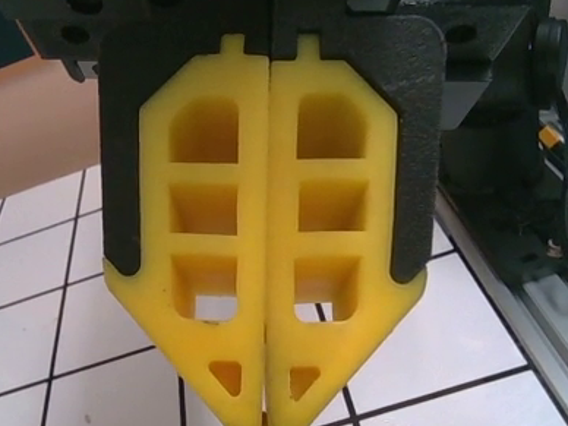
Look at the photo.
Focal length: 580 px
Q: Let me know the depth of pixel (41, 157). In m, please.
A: The depth is 0.693m.
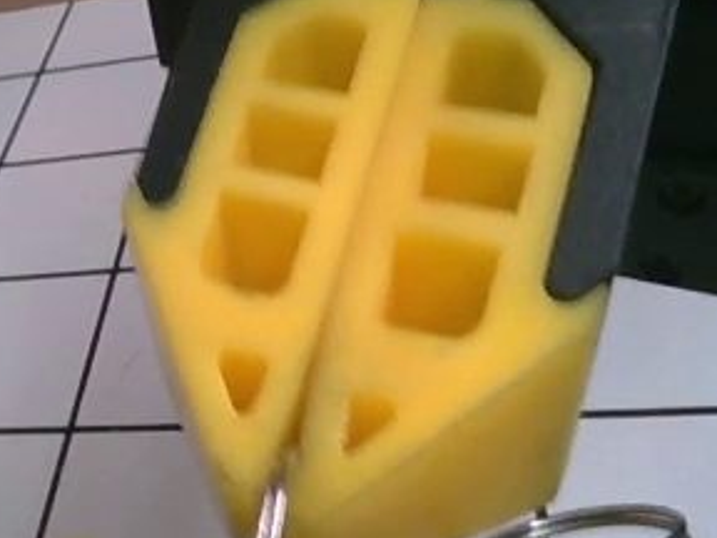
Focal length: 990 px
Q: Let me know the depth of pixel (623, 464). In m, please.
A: The depth is 0.391m.
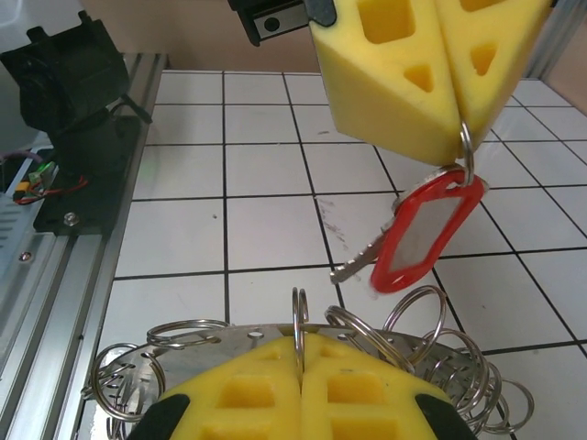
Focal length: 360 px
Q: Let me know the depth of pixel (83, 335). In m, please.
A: The depth is 0.282m.
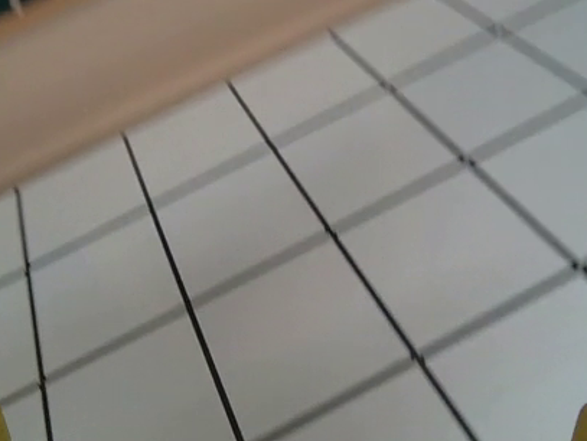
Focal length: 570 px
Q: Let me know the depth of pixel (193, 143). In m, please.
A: The depth is 0.453m.
